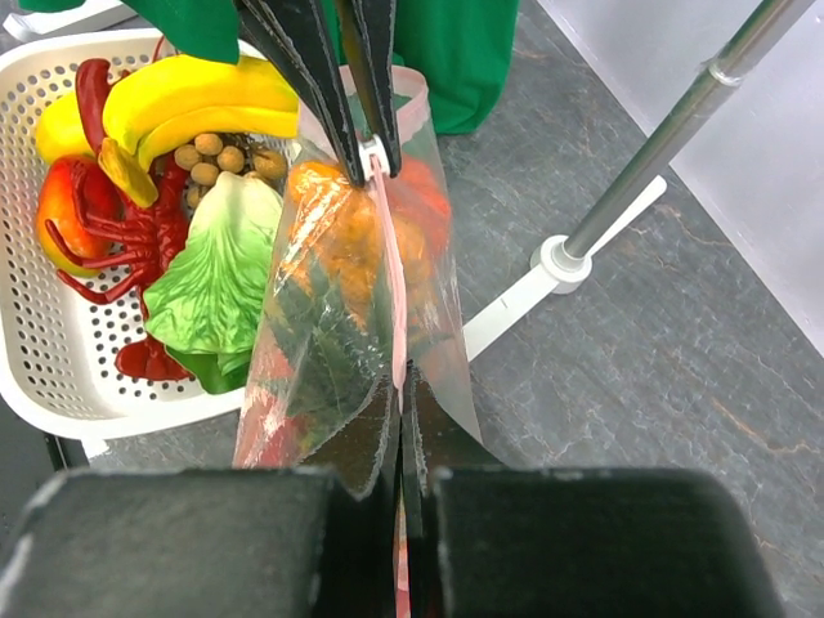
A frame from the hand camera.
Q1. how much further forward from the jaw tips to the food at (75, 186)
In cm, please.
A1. 24.8

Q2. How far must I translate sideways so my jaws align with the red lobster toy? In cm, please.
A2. left by 20.9

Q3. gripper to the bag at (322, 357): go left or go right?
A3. left

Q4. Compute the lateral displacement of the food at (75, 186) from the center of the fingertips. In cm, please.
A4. left by 25.8

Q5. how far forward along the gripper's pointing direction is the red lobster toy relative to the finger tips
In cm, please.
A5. 23.9

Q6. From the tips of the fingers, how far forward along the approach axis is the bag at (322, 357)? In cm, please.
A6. 2.8

